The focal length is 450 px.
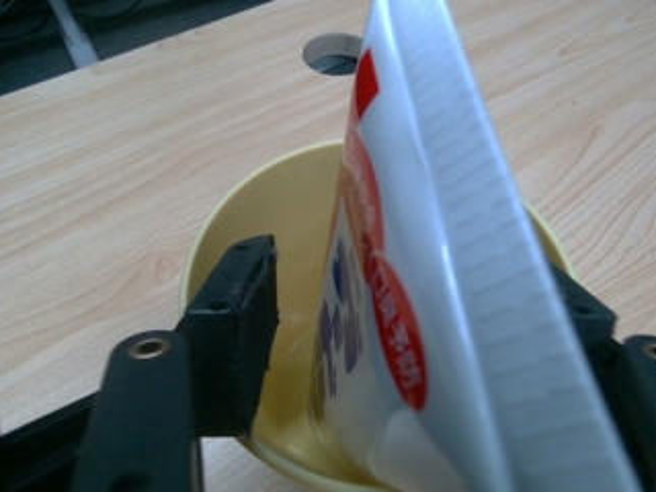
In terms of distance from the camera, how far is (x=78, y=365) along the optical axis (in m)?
0.19

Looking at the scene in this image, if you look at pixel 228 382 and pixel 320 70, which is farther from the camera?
pixel 320 70

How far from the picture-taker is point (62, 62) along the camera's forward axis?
4.406ft

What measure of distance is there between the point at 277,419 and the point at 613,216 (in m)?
0.20

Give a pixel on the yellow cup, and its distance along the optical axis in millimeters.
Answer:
[251,216], 108 millimeters

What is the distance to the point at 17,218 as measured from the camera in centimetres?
23.1

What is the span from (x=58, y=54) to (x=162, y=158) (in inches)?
56.43

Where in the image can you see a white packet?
(443,288)

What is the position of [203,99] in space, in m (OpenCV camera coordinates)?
(-0.078, -0.093, 0.281)

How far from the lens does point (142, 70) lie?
29.8 cm

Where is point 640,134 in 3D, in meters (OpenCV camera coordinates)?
(0.189, -0.068, 0.264)

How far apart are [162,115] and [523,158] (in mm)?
217

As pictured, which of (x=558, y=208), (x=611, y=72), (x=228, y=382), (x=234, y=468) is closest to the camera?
(x=228, y=382)

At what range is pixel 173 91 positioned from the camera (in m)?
0.29

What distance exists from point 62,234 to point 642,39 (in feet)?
1.32

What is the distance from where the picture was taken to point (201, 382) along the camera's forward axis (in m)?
0.08

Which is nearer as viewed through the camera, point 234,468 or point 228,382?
point 228,382

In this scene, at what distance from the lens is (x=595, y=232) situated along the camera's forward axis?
0.23 metres

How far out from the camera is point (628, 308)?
0.20 metres
